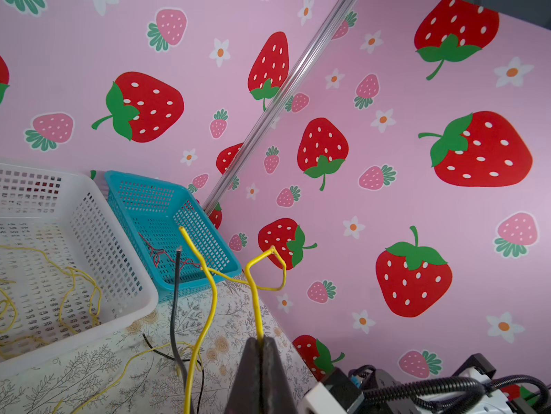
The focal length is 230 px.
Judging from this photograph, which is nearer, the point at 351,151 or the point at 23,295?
the point at 23,295

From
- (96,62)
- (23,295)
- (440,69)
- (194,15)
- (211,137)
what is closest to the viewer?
(23,295)

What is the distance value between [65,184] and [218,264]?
0.391 metres

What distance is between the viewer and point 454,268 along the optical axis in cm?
59.7

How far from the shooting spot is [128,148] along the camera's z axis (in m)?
0.606

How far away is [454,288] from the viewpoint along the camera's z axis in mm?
594

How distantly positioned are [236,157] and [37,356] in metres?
0.770

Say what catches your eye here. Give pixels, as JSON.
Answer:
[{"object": "black cable", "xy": [176, 286]}, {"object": "yellow cable", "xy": [253, 286]}]

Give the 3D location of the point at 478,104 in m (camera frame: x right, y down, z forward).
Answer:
(0.484, -0.229, 0.601)

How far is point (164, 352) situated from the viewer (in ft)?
1.411

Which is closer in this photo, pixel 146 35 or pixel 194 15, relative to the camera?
pixel 146 35

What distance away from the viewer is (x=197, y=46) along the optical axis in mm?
572

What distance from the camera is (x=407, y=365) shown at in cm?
62.6

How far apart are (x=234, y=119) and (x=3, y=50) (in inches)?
20.78

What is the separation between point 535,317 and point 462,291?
12.6cm

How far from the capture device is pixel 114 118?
1.772ft

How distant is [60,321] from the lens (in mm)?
345

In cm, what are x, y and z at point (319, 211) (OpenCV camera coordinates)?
(14.0, 1.6, 76.5)
